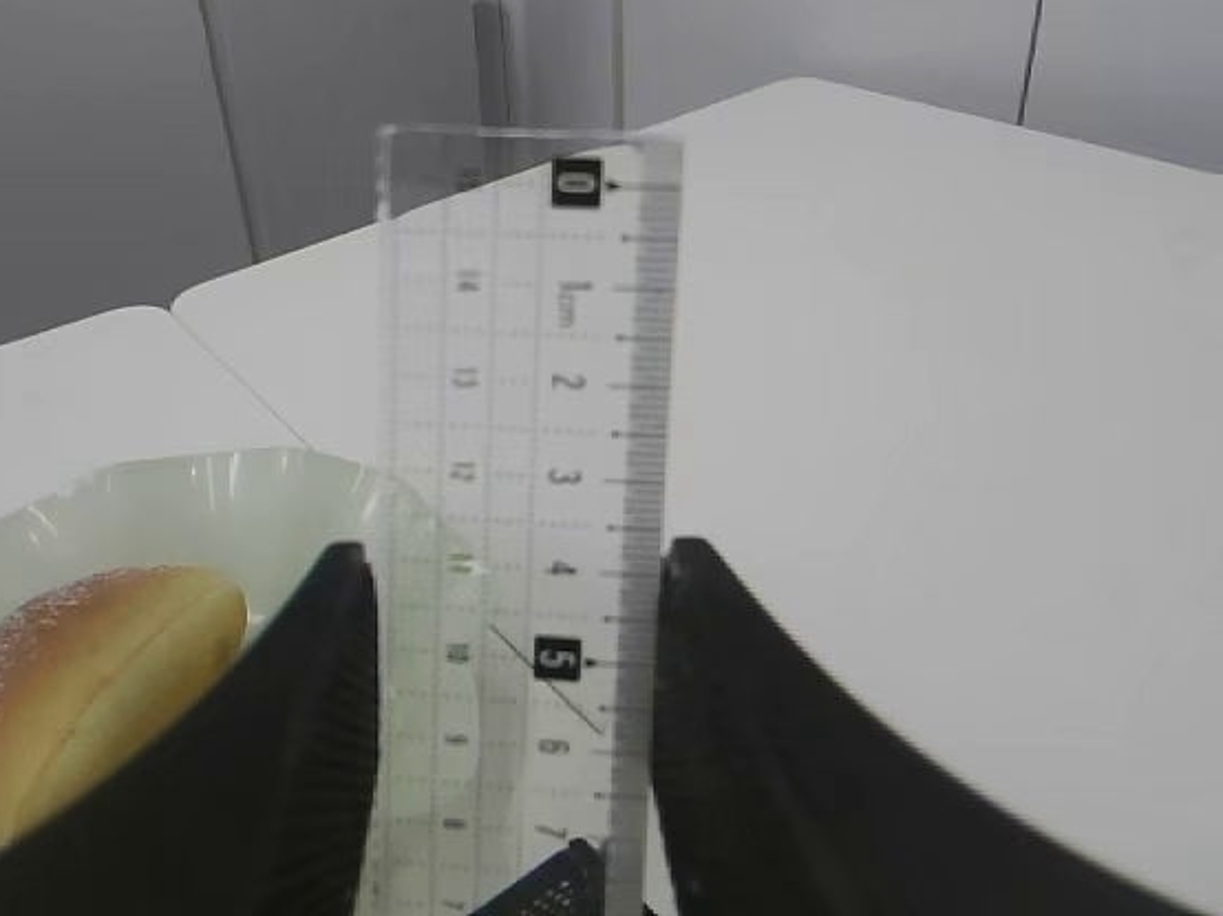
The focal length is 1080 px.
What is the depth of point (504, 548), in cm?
11.6
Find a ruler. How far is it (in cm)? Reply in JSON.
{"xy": [528, 241], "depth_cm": 11.1}
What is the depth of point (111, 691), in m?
0.33
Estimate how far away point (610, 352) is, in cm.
11.2
